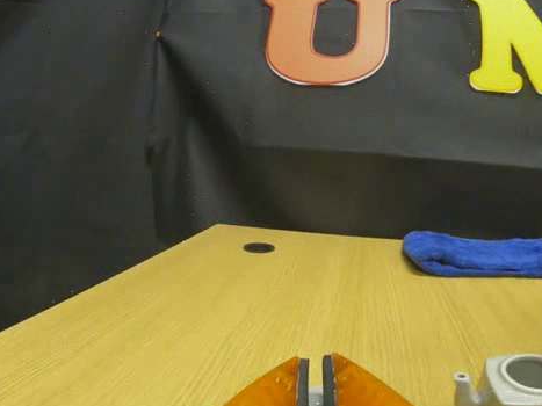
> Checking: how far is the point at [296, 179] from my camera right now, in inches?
That's 27.9 inches.
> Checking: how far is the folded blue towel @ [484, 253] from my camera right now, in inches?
That's 18.5 inches.
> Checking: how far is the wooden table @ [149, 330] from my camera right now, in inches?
That's 11.1 inches.
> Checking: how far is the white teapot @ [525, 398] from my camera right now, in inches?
That's 4.5 inches.
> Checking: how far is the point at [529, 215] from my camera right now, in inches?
That's 21.7 inches.
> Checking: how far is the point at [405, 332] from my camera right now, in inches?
That's 11.4 inches.
